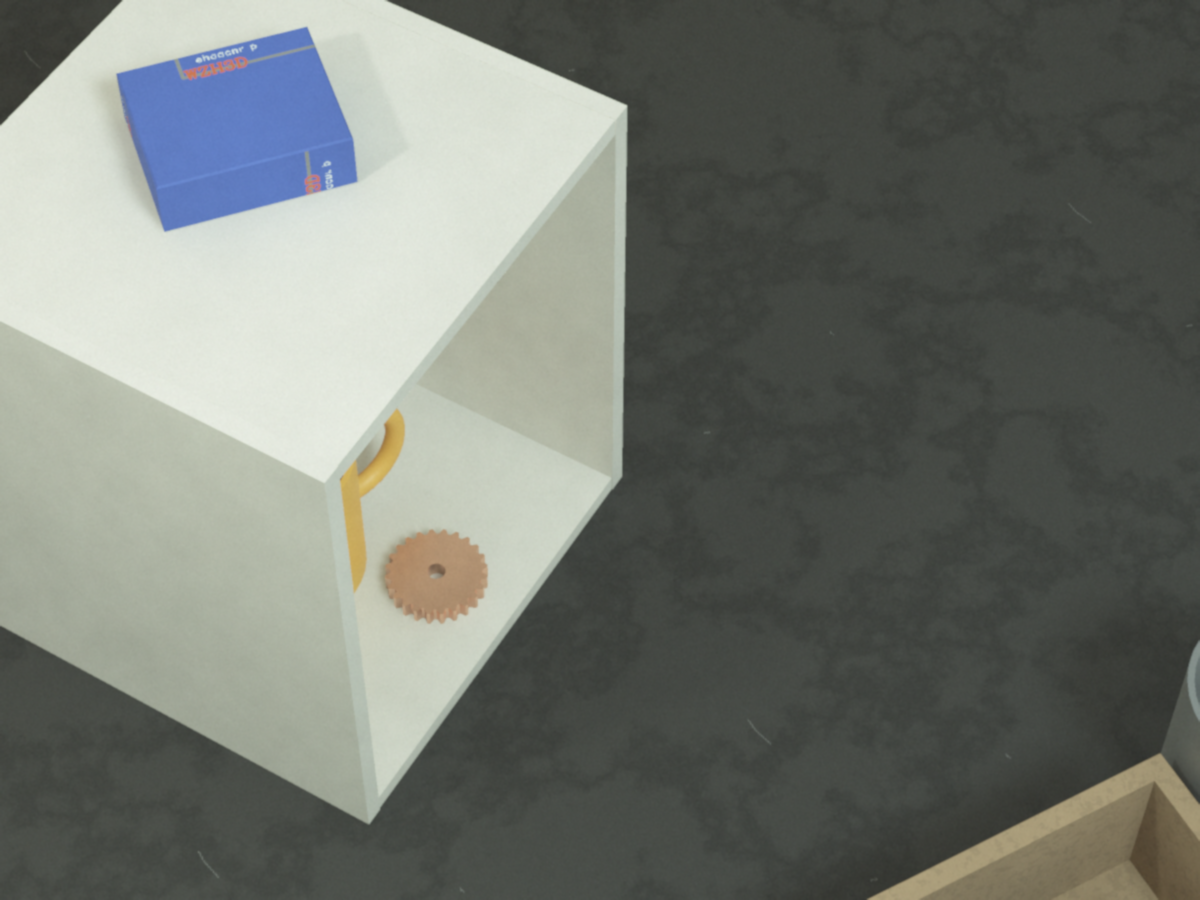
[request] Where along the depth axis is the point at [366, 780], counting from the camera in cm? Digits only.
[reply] 128
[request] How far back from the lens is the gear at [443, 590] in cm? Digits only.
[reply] 136
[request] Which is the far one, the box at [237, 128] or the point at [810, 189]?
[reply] point at [810, 189]
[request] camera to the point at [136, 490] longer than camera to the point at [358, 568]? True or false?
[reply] false
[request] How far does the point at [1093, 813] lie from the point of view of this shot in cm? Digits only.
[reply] 123
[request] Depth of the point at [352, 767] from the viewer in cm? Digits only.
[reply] 127
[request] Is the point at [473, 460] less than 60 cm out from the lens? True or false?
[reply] false
